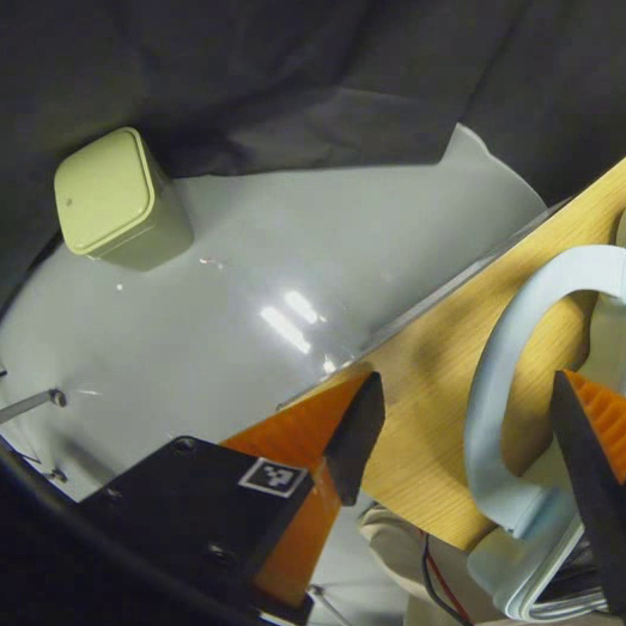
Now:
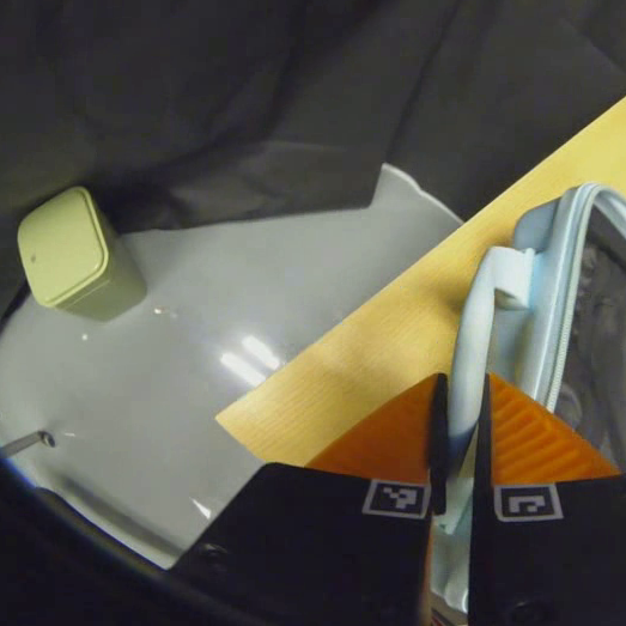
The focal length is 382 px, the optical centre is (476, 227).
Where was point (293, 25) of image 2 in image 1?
out of view
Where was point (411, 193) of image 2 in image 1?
[480, 154]
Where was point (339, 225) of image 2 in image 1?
[404, 181]
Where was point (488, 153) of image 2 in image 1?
[572, 120]
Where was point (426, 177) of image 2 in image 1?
[497, 139]
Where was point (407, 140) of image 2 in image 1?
[484, 98]
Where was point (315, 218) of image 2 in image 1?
[380, 174]
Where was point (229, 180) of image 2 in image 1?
[292, 127]
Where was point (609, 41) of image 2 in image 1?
out of view
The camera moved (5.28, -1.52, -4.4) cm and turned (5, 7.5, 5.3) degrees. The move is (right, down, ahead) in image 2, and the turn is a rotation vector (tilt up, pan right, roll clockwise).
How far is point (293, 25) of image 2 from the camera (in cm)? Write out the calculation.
In image 1: out of view, so can't triangulate
Depth by eye ≈ 41.5 cm
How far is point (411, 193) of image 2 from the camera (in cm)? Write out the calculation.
In image 1: (480, 154)
Lens distortion: too large to triangulate
Depth by eye ≈ 110.4 cm
